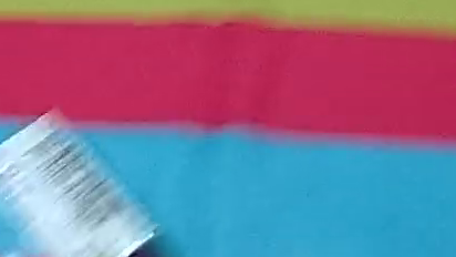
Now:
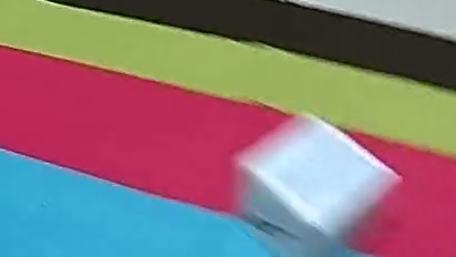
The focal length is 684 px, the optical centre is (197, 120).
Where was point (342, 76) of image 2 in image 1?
out of view
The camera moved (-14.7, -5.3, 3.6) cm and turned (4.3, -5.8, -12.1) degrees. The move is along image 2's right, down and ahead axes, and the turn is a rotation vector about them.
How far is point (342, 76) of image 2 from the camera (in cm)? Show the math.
Same point in image 1: out of view, so can't triangulate
Depth by eye ~ 33.8 cm
